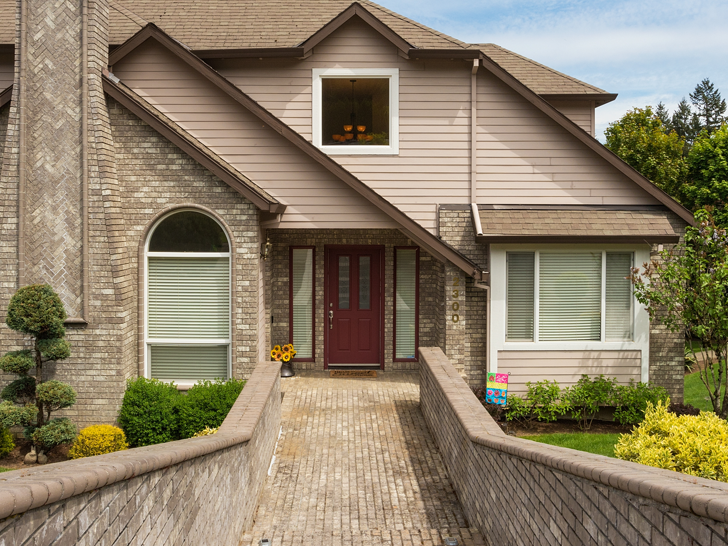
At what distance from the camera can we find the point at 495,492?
5.49m

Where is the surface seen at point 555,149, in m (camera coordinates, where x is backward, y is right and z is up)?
(-11.27, 3.40, 2.21)

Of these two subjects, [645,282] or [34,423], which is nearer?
[34,423]

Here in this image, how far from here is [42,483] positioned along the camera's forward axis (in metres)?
2.57

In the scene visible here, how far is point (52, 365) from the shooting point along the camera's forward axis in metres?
9.14

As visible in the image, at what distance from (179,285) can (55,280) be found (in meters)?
1.76

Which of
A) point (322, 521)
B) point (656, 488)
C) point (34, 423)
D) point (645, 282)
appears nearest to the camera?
point (656, 488)

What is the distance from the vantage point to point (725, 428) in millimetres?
6616

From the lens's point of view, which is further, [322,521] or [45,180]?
[45,180]

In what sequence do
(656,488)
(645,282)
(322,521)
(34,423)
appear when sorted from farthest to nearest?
(645,282)
(34,423)
(322,521)
(656,488)

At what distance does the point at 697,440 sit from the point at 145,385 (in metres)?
7.14

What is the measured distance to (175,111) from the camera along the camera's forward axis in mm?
10655

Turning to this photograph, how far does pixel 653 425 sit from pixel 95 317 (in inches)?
292

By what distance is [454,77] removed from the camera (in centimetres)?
1135

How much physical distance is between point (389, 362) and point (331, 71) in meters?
5.62

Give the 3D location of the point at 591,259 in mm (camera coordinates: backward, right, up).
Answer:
(-10728, 3858, 220)

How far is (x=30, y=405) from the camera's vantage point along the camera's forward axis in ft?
28.4

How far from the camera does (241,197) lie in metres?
9.50

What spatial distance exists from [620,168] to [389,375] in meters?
5.61

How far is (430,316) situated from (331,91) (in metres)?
4.68

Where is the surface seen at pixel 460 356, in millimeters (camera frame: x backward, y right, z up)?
(-10946, 1679, -1455)

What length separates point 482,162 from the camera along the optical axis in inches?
449

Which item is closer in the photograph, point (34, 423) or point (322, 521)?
point (322, 521)
